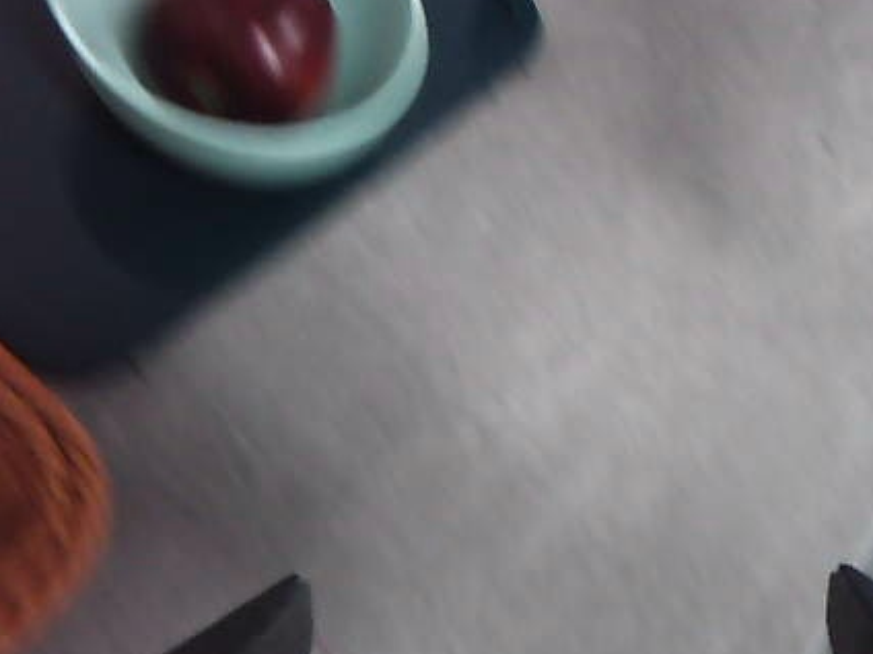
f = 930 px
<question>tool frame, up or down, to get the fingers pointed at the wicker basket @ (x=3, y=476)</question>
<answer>It's down.</answer>
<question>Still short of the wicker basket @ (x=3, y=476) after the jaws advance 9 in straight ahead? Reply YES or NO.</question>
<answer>NO</answer>
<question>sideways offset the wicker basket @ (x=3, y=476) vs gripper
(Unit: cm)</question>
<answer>Roughly 15.2 cm left.</answer>
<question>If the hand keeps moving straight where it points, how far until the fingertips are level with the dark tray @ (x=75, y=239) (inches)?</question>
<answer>I'd say 8.5 in.</answer>
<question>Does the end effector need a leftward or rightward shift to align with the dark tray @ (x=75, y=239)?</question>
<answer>Left, as far as I can tell.</answer>
